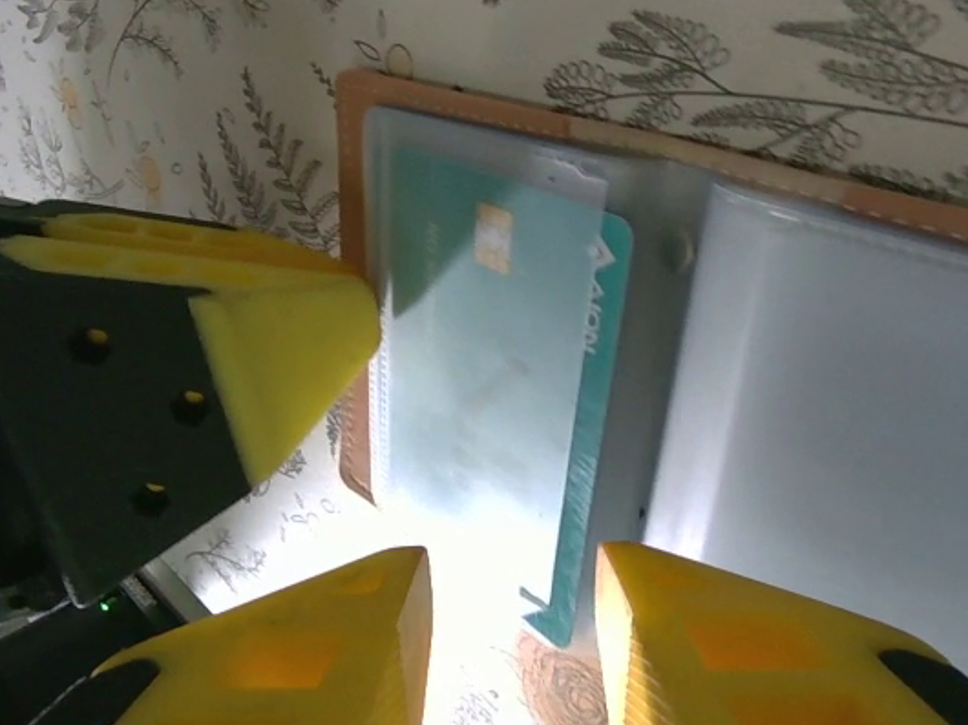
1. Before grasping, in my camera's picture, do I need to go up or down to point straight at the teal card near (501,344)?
up
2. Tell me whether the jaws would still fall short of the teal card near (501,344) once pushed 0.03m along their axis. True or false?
True
